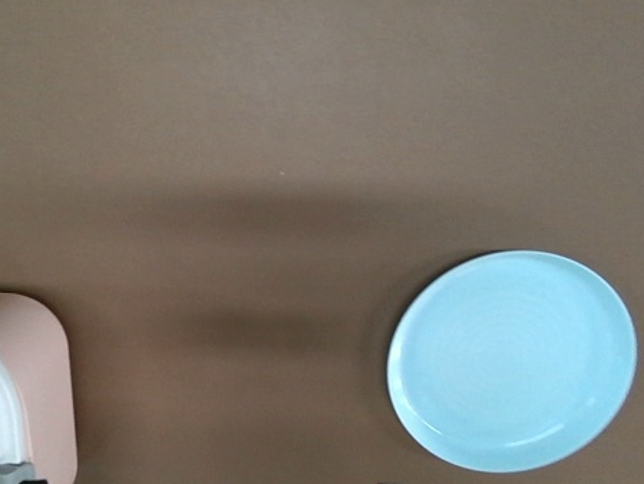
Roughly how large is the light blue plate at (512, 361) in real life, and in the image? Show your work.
Real size: about 18.6 cm
Edges: (387, 361), (636, 361)
Size in the image = 636 - 387 = 249 px
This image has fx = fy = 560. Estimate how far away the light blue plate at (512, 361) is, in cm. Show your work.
Depth = focal length * real size / size in the image = 560 * 18.6 / 249 = 41.8 cm
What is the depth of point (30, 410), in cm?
34.5
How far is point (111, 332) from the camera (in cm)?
46.4
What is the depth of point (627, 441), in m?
0.454
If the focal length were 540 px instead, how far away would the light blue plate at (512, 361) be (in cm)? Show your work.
Depth = focal length * real size / size in the image = 540 * 18.6 / 249 = 40.3 cm
